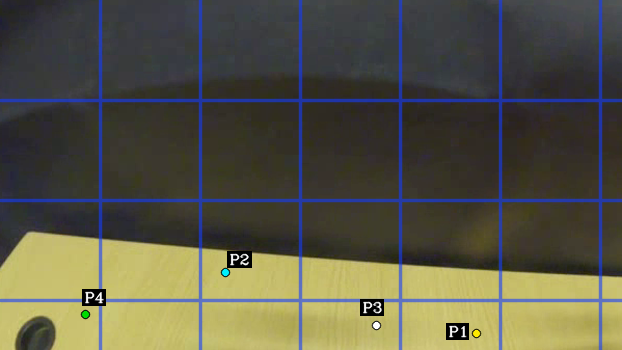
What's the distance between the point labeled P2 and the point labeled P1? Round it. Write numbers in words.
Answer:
Twenty-five centimetres.
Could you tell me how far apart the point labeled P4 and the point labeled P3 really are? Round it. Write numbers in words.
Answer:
Twenty-nine centimetres.
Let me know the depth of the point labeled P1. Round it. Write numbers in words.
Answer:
Twenty-three centimetres.
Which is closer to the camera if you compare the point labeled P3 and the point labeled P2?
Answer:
The point labeled P3.
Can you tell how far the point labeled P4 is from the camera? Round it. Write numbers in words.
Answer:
Twenty-five centimetres.
